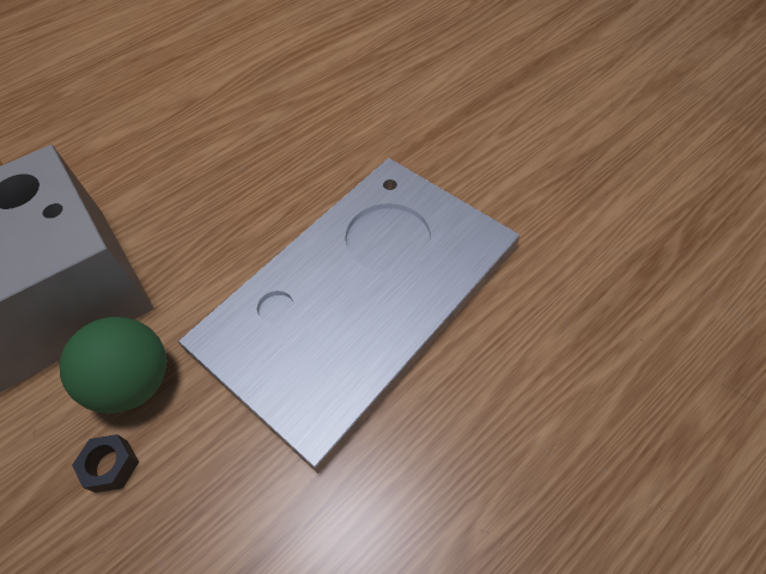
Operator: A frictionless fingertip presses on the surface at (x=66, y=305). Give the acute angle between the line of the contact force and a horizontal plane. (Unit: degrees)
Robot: 0°
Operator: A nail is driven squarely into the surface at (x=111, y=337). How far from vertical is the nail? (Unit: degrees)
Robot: 22°
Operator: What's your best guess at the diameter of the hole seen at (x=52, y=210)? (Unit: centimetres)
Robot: 0.8 centimetres
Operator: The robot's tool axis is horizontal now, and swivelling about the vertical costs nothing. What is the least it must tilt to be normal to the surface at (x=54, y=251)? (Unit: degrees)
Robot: 90°
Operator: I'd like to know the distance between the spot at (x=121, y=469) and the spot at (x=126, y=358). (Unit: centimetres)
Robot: 4.4 centimetres
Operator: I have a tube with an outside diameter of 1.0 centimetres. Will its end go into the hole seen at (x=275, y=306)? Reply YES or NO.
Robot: YES
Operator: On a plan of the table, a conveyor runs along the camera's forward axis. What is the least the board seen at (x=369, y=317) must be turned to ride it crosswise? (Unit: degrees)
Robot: 50°
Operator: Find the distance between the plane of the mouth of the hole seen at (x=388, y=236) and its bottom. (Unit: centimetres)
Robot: 0.4 centimetres
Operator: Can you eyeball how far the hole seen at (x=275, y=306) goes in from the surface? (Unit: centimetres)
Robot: 0.4 centimetres
